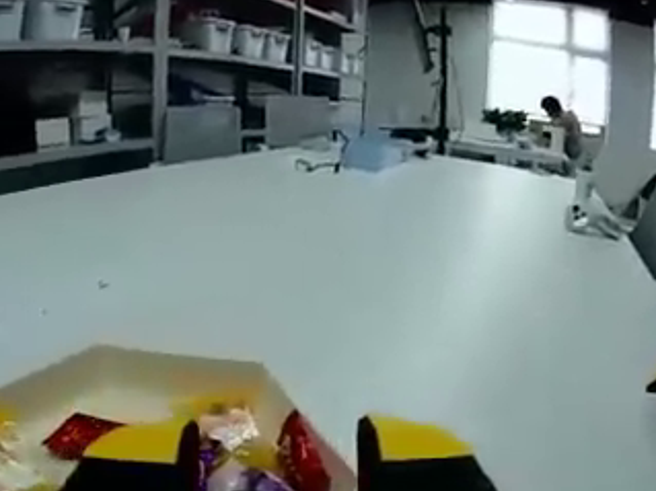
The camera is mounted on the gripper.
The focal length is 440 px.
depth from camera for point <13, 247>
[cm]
About 48.6 cm
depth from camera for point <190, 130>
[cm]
About 239.9 cm
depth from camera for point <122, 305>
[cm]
About 38.2 cm
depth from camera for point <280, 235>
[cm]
About 62.9 cm
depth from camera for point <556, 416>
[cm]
About 26.9 cm
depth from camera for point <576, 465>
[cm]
About 22.0 cm
